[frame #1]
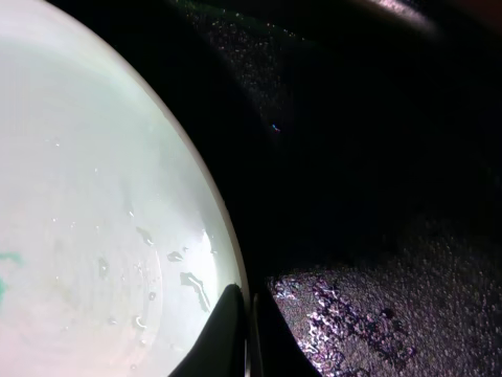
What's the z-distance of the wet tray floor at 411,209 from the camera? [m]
0.093m
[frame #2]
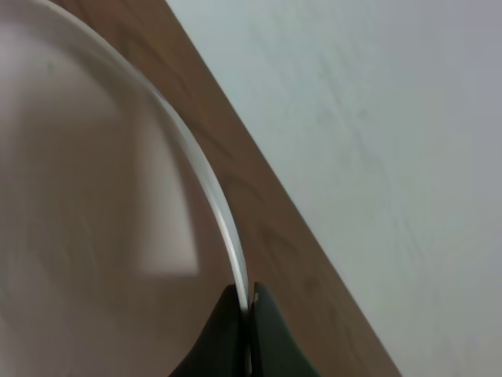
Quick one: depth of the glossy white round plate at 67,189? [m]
0.107m
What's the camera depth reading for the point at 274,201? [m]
0.549m
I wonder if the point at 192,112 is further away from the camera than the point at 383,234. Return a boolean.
False
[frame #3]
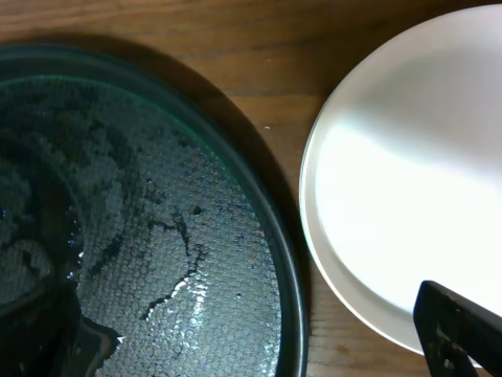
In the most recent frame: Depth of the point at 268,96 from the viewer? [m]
0.216m
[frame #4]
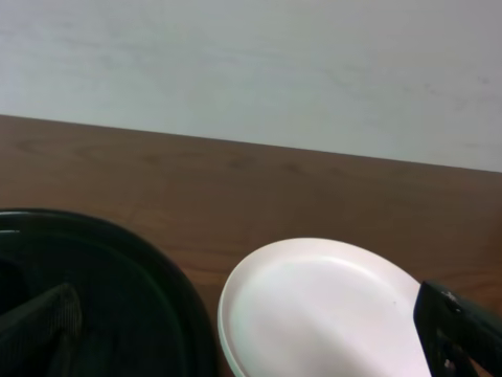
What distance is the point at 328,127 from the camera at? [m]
0.604m
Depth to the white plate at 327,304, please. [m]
0.312m
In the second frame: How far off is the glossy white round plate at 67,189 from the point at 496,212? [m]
0.535m
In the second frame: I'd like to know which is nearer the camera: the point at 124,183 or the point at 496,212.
The point at 124,183
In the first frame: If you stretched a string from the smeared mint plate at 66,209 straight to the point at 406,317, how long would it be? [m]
0.113m
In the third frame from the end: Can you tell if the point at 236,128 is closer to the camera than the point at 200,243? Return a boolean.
False
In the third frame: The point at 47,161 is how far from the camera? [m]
0.231m
